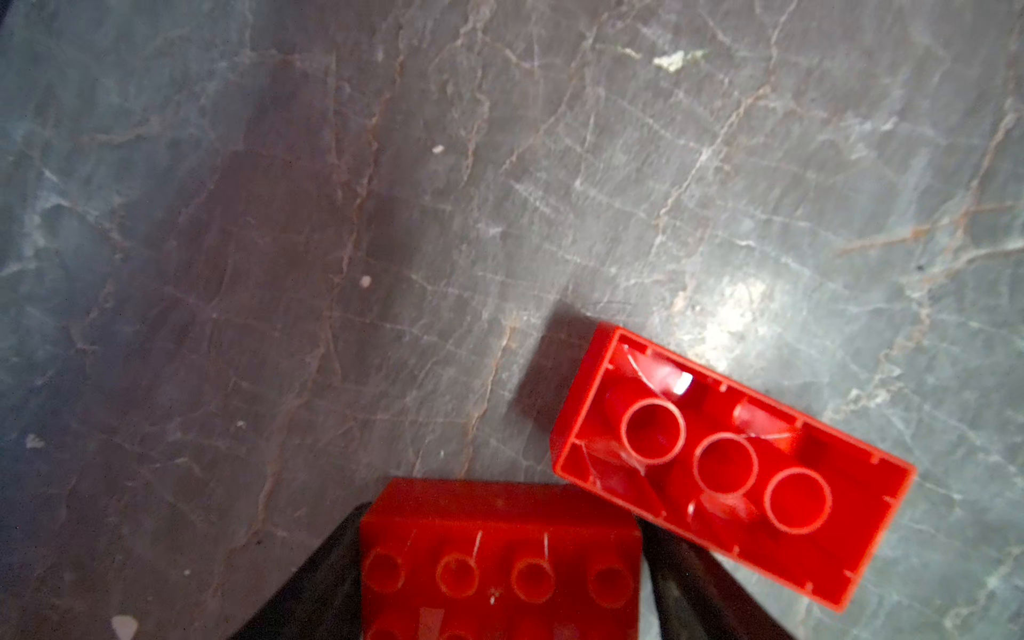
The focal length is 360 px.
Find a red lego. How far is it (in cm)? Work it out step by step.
Location: (498, 560)
Edge pixels: (359, 559), (641, 559)
Apparent size = 641 - 359 = 282 px
Physical size ≈ 6.2 cm
Depth = focal length * physical size / apparent size = 360 * 6.2 / 282 = 7.9 cm
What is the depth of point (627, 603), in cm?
7.8
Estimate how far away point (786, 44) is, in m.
0.088
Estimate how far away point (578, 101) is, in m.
0.092
